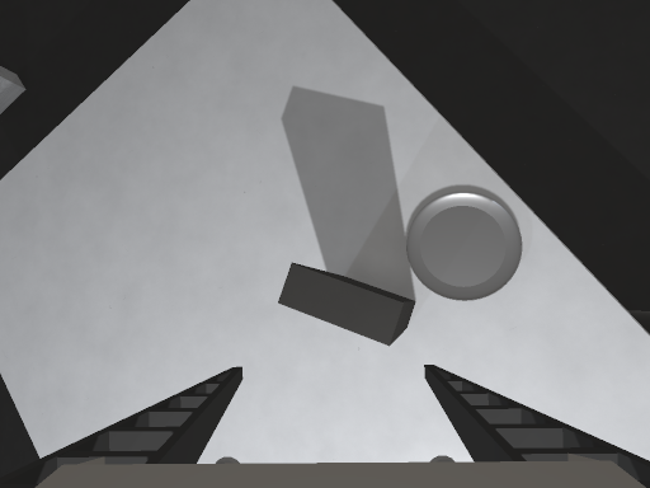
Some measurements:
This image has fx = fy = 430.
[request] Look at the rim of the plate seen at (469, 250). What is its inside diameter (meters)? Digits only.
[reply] 0.141
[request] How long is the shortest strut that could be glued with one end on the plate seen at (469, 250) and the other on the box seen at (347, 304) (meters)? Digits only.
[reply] 0.023
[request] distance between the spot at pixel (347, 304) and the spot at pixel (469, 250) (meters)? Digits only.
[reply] 0.262
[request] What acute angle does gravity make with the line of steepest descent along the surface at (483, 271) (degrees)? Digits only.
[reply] 90
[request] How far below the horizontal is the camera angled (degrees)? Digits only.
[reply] 74
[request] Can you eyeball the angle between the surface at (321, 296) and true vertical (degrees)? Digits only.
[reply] 90
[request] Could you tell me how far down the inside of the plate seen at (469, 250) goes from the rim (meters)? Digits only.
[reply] 0.008
